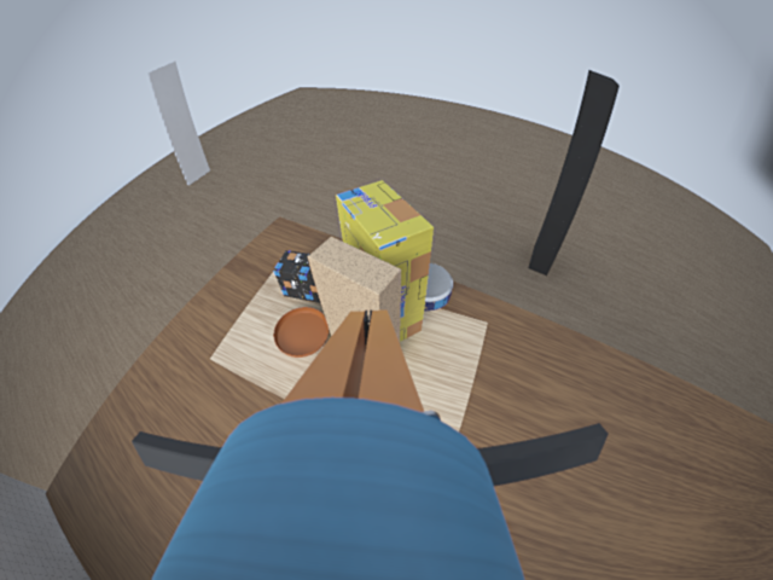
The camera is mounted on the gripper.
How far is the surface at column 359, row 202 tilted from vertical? Approximately 90 deg
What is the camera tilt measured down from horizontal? Approximately 50 deg
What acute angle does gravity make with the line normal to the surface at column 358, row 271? Approximately 0 deg
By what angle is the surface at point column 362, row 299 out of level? Approximately 90 deg
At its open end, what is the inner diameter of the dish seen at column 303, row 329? Approximately 4 inches
